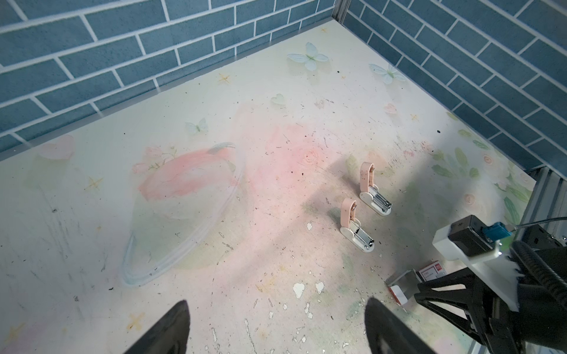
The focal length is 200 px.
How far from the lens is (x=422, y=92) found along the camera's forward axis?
57.0 cm

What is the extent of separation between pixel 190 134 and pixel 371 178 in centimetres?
35.7

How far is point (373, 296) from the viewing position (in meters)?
0.330

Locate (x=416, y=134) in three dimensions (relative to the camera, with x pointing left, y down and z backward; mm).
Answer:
(-351, -135, -497)

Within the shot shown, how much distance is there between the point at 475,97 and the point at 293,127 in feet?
1.739

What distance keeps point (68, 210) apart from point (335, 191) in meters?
0.447

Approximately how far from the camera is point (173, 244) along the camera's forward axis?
0.311 meters

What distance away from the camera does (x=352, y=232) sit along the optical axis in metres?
0.346

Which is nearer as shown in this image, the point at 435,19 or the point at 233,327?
the point at 233,327

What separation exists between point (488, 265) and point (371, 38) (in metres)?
0.687

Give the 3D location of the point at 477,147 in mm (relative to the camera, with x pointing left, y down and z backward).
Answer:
(-527, -111, -519)

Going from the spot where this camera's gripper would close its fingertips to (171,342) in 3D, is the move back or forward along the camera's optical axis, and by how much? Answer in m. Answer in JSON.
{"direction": "back", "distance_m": 0.019}

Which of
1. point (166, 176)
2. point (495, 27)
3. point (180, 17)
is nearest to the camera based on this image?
point (166, 176)

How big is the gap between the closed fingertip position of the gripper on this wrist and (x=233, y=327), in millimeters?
235

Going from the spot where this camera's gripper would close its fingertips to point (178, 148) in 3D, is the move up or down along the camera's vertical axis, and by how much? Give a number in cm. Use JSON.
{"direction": "up", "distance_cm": 12.8}

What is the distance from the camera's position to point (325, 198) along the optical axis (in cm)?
38.5

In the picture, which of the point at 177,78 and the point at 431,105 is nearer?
the point at 177,78

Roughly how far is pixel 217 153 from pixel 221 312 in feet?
0.828

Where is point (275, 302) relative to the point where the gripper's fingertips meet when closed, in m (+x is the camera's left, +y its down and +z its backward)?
(0.000, 0.105, -0.209)

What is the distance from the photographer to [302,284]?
1.048 feet

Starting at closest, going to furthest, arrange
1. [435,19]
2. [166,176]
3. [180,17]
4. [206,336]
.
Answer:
[206,336], [166,176], [180,17], [435,19]

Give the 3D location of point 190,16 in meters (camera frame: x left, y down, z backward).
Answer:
(0.167, -0.323, -0.390)

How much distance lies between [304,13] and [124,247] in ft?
2.312

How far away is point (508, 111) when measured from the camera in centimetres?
51.5

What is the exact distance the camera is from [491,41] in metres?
0.472

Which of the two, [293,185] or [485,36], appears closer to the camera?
[293,185]

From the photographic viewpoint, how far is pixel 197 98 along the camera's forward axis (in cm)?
42.8
